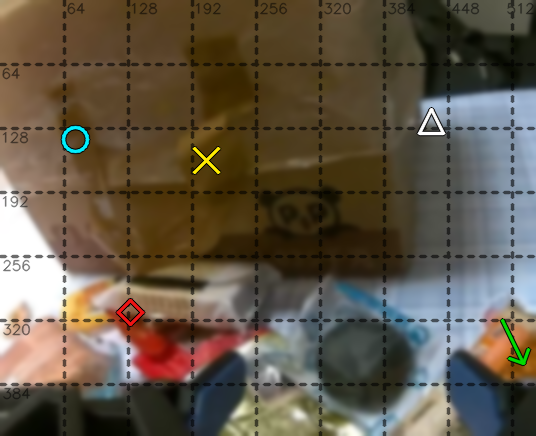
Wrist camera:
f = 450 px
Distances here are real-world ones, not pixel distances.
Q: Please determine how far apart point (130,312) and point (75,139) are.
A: roughly 112 millimetres
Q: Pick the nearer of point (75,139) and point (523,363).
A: point (523,363)
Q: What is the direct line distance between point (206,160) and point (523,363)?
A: roughly 162 millimetres
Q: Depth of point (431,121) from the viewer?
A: roughly 405 millimetres
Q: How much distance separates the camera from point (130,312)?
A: roughly 277 millimetres
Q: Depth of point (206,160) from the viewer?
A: roughly 209 millimetres
